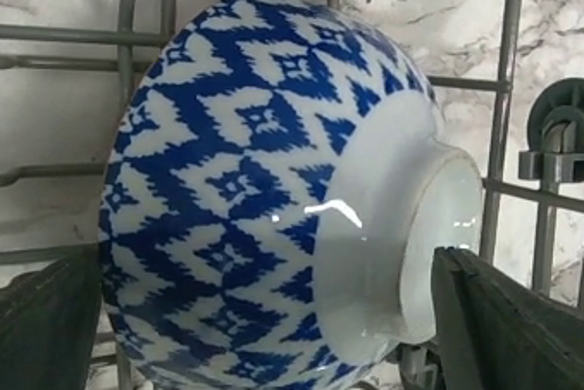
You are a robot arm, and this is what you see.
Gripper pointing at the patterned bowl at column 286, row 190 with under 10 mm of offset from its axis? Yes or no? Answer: no
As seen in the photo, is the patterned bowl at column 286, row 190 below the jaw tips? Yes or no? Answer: no
